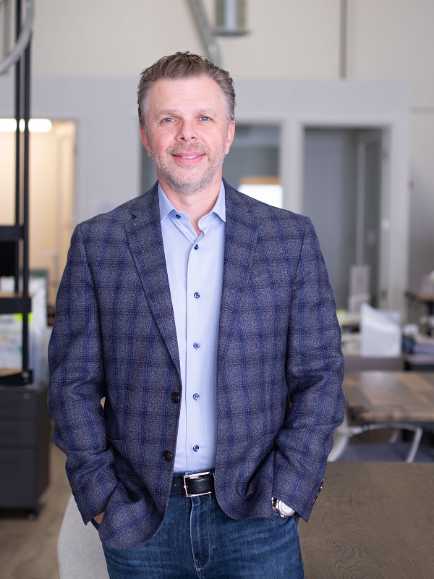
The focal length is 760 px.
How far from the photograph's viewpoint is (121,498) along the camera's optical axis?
1.43 meters

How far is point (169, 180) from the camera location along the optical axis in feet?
4.82

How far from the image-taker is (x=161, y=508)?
1372 mm

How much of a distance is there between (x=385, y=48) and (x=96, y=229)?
6753 millimetres

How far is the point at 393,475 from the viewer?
2.07 meters

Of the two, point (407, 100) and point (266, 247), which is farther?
point (407, 100)

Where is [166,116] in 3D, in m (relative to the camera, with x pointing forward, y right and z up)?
(1.45, -0.10, 0.33)

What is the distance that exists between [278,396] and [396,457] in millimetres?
1948

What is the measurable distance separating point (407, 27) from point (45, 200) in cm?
425

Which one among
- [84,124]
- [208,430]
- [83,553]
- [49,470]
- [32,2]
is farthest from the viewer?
[84,124]

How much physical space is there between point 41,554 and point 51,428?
8.29 ft

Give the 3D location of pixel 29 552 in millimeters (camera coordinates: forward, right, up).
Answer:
(3484, -858, -1201)

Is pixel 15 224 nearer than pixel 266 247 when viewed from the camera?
No

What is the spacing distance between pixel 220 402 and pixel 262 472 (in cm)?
15

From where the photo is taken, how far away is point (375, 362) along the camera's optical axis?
4.11 meters

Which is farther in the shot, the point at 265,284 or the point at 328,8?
the point at 328,8

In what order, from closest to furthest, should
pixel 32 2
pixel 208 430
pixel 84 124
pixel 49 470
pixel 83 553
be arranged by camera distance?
pixel 208 430 < pixel 83 553 < pixel 32 2 < pixel 49 470 < pixel 84 124

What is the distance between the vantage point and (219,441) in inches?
55.0

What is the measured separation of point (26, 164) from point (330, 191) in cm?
602

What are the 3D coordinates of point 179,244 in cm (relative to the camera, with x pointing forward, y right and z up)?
(150, -7, 9)

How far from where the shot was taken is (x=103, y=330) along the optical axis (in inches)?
57.5

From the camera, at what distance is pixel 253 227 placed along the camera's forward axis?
1.50 meters

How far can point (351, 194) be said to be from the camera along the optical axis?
873 cm
